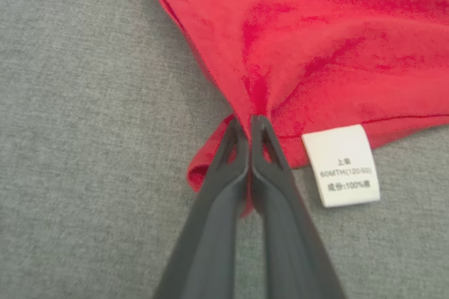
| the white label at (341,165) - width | 2.4 centimeters |
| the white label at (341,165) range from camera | 11.4 centimeters |
